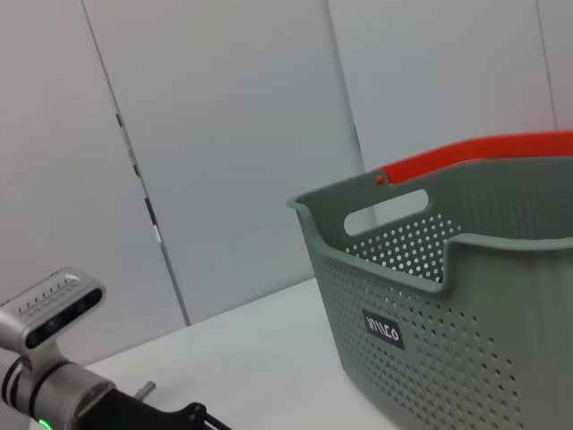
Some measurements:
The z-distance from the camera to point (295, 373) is 63.8 cm.
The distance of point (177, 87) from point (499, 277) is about 65.6 cm.
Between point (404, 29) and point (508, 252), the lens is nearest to point (508, 252).
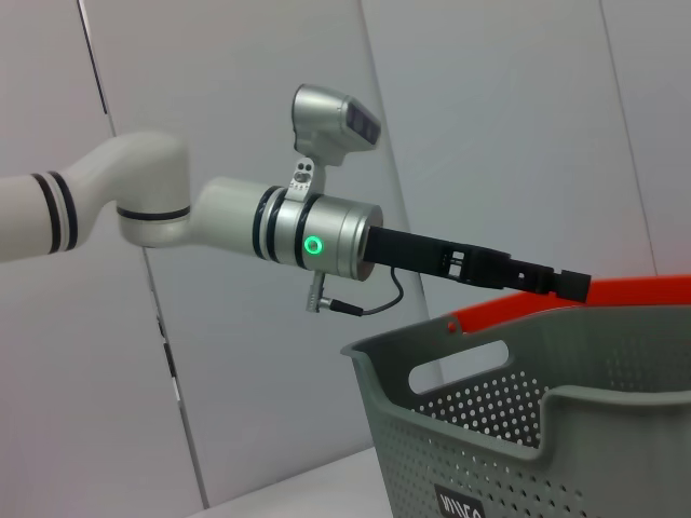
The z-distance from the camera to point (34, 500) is 77.9 cm.
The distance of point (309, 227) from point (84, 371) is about 45.4 cm.
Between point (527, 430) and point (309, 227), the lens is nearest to point (309, 227).
